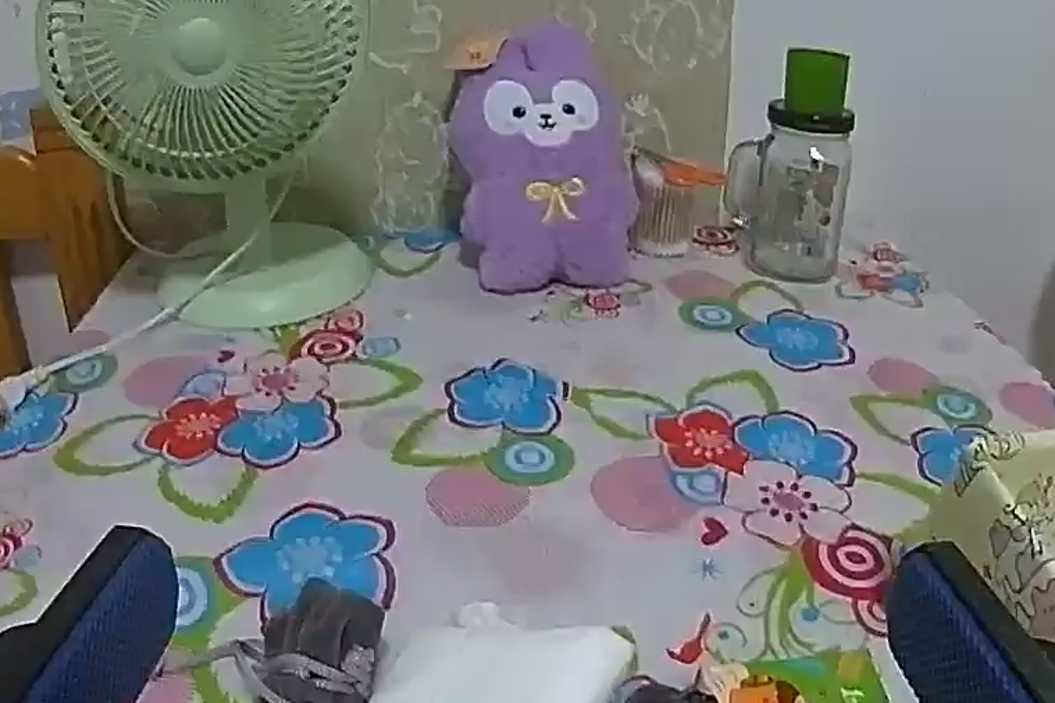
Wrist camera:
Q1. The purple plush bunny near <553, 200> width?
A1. My estimate is 12.8 cm.

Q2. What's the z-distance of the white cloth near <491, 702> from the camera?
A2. Roughly 27.2 cm from the viewpoint.

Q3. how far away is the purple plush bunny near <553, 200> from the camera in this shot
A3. Estimated at 64.8 cm.

